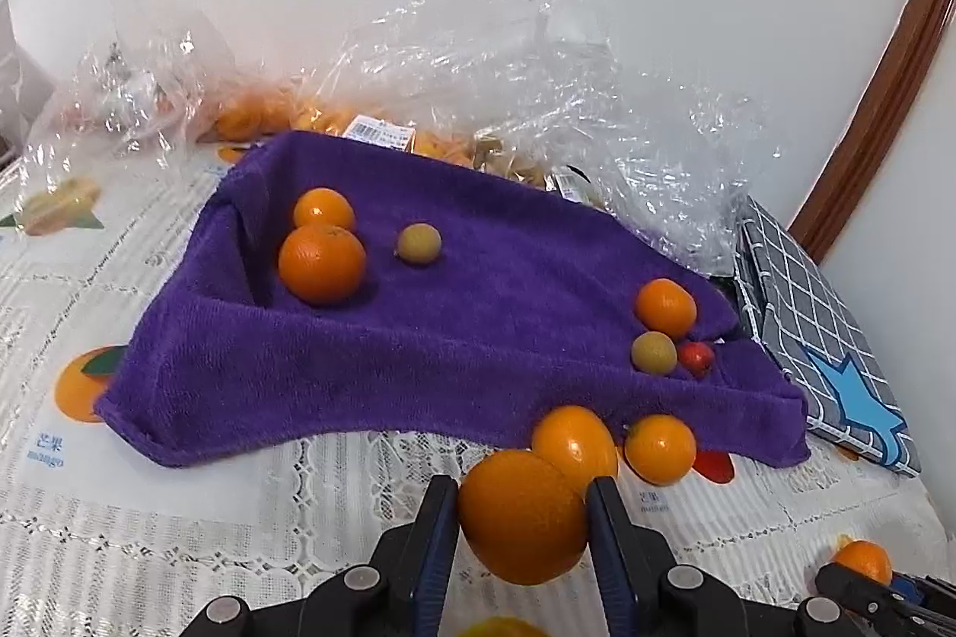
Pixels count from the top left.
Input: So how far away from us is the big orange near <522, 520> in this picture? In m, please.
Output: 0.10
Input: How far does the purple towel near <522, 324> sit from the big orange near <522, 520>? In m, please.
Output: 0.16
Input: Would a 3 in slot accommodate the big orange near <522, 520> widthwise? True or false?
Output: True.
